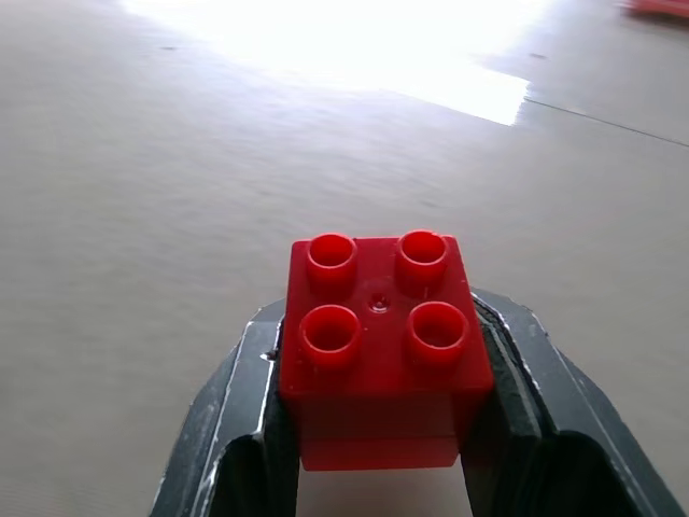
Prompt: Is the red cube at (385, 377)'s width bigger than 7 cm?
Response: No

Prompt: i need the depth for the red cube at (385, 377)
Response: 6.3 cm

